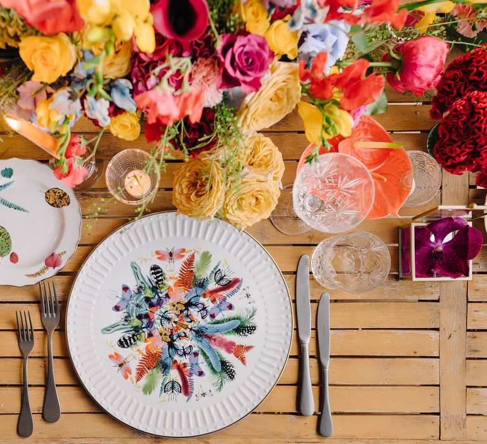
<question>will need to grip the white dinner plate @ (178, 325), how wide is it
In metres, please. Number only.</question>
<answer>0.325</answer>
<question>will need to grip the glass votive holder @ (132, 177), how wide is it
In metres, please. Number only.</question>
<answer>0.073</answer>
<question>will need to grip the orange taper candle @ (33, 134), how wide is it
In metres, please. Number only.</question>
<answer>0.018</answer>
<question>will need to grip the dark handled knife @ (304, 333), how wide is it
In metres, please. Number only.</question>
<answer>0.016</answer>
<question>Report the longest visible dimension of the dark handled fork @ (50, 327). In metres, please. Number only.</question>
<answer>0.199</answer>
<question>Looking at this photo, what's the depth of the white dinner plate @ (178, 325)? In metres, please. Number only.</question>
<answer>0.816</answer>
